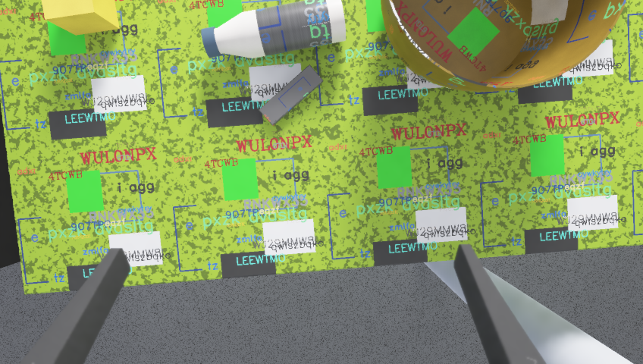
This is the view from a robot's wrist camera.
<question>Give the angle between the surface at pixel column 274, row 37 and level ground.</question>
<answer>35 deg</answer>
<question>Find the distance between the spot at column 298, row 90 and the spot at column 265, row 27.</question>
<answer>0.075 meters</answer>
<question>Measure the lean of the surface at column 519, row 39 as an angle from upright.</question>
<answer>90 deg</answer>
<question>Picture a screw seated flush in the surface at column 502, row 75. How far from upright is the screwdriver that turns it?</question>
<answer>73 deg</answer>
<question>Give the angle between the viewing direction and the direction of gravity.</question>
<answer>4 deg</answer>
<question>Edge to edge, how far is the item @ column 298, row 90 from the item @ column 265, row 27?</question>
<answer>0.017 meters</answer>
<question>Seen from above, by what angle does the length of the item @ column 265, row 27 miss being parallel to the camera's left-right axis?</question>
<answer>11 deg</answer>
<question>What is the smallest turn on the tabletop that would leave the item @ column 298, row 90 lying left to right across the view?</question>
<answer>41 deg</answer>
